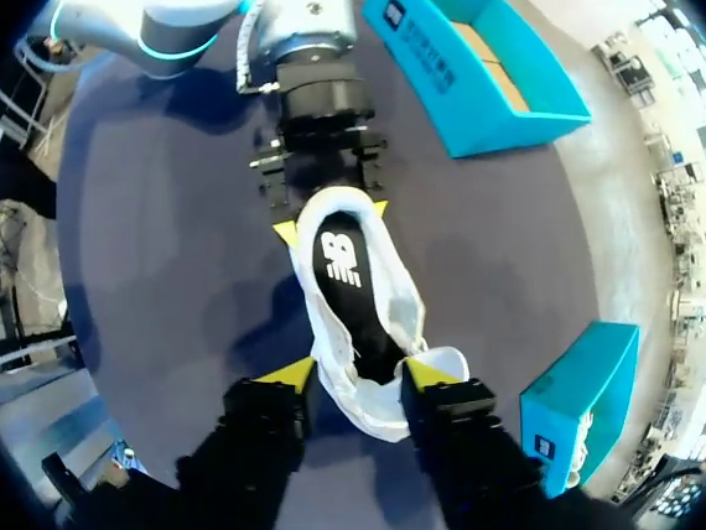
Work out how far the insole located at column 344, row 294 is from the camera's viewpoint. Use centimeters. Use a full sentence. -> From the lens, the insole located at column 344, row 294 is about 26.1cm away.
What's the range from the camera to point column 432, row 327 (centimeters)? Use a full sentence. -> Looking through the camera, point column 432, row 327 is about 32.0cm away.
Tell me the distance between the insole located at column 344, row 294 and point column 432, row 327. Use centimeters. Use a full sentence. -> The vector from the insole located at column 344, row 294 to point column 432, row 327 has a length of 13.6cm.
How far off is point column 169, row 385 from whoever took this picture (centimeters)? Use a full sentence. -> The camera sees point column 169, row 385 at a depth of 24.9cm.
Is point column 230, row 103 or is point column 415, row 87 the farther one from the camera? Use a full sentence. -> Out of point column 230, row 103 and point column 415, row 87, the one further from the camera is point column 415, row 87.
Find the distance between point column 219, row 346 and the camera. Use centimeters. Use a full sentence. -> Point column 219, row 346 appears at a camera distance of 26.8cm.
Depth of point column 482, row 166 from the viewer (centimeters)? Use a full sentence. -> Point column 482, row 166 is at a depth of 35.2cm.
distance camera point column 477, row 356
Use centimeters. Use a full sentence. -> The distance between the lens and point column 477, row 356 is 33.2cm.
